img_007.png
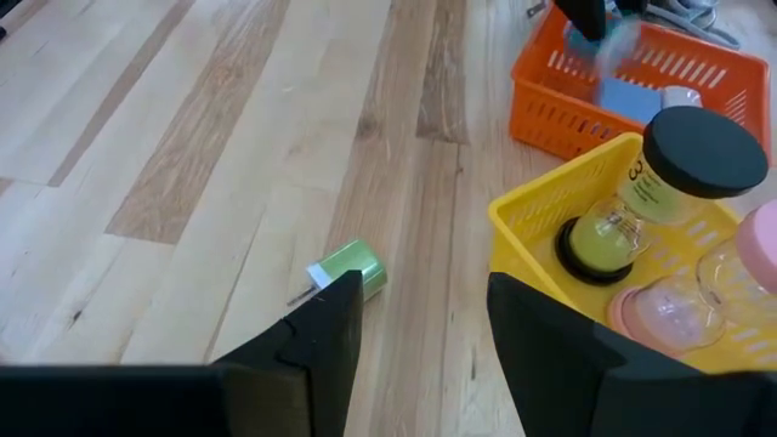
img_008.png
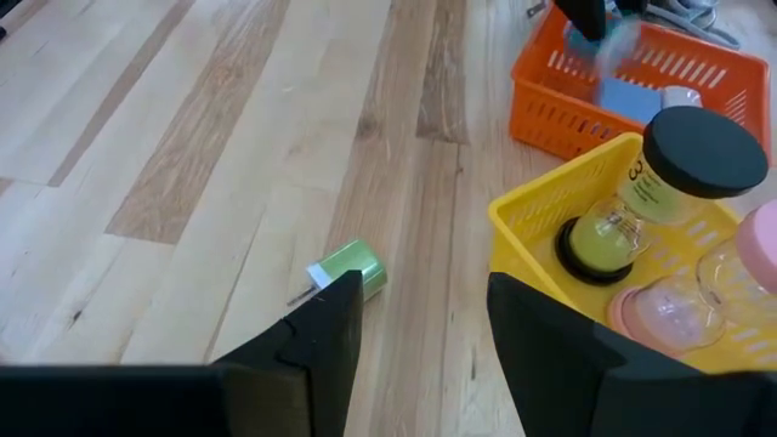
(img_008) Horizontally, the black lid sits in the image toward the right.
